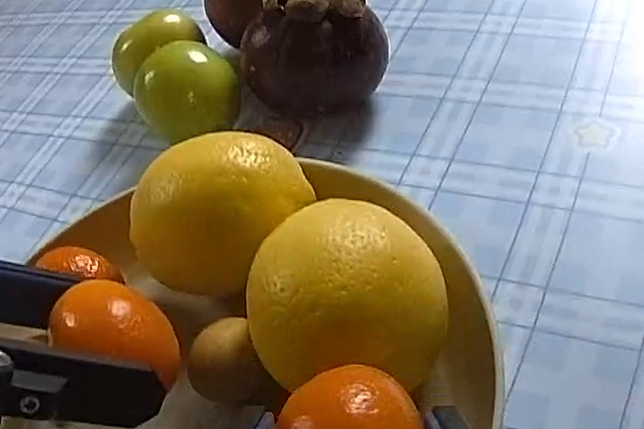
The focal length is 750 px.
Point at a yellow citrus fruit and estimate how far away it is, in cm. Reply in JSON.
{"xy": [203, 208], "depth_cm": 21.9}
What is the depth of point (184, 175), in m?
0.223
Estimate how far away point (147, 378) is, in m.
0.170
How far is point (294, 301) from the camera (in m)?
0.179
